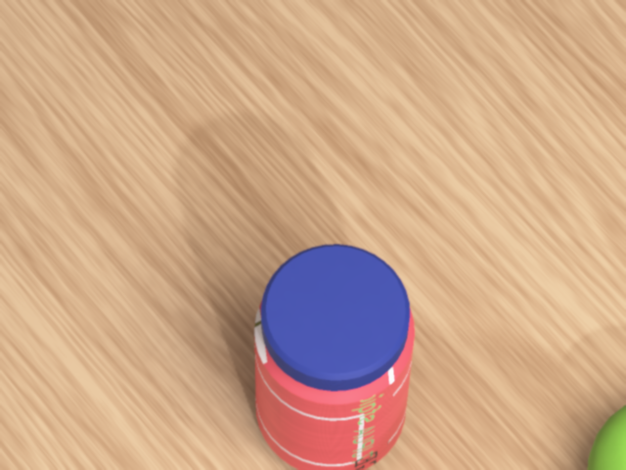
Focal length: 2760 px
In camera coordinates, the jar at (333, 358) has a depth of 105.3 centimeters.
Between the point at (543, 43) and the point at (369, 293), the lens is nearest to the point at (369, 293).
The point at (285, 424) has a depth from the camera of 110.3 centimeters.
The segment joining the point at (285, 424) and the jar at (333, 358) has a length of 6.0 centimeters.
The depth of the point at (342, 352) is 105.5 centimeters.
